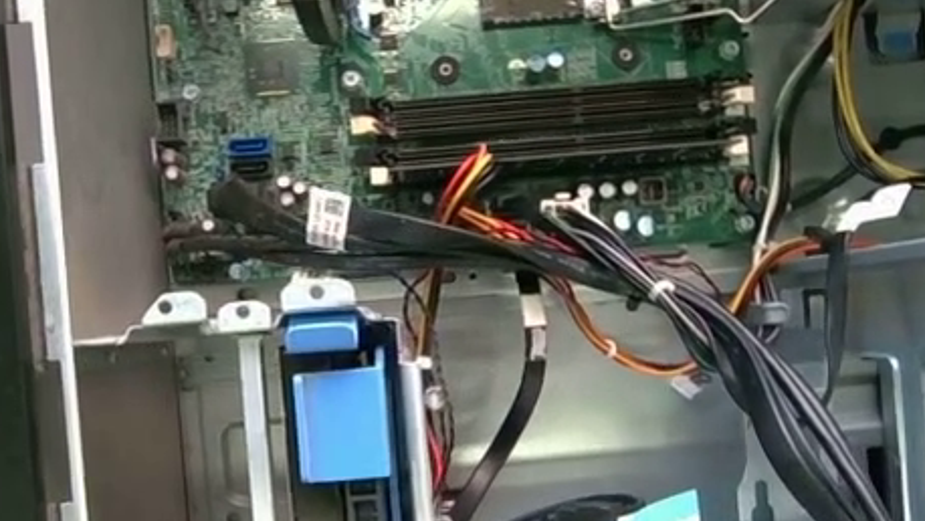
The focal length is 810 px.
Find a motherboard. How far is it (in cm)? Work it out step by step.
Location: (374, 1)
Endpoints: (150, 38), (744, 38)
Apparent size = 744 - 150 = 594 px
Actual size ~ 24.4 cm
Depth = focal length * actual size / apparent size = 810 * 24.4 / 594 = 33.3 cm
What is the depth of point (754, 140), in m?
0.336
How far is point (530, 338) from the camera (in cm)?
28.4
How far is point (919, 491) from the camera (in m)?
0.240
